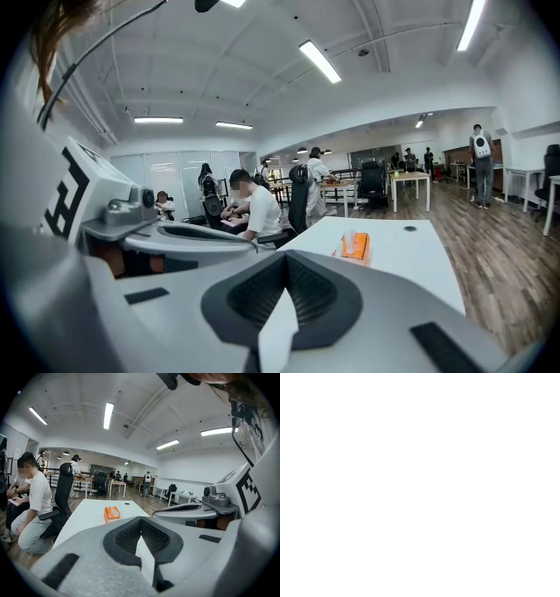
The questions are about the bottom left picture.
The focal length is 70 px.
Relative to the camera, the tissue box at pixel column 112, row 513 sits at a depth of 1.1 ft.
The spot at pixel column 179, row 478 is at a depth of 11.5 ft.
Given the spot at pixel column 176, row 431 and the spot at pixel column 108, row 457, the farther one from the lens is the spot at pixel column 108, row 457.
The direct distance between the spot at pixel column 173, row 498 and the spot at pixel column 116, row 471 works out to 16.2 ft.
